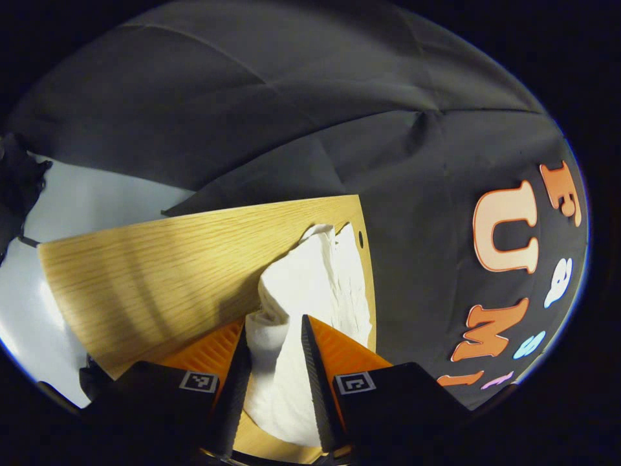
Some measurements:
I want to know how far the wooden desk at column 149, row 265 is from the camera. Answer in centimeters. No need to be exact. 9 centimeters
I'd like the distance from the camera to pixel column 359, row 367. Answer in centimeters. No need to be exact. 8 centimeters
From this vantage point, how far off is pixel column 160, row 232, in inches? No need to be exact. 4 inches
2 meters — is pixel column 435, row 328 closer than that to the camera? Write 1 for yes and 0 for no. 1
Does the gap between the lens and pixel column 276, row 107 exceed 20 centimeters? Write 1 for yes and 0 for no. 1
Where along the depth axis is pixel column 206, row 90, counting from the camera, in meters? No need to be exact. 0.33 meters
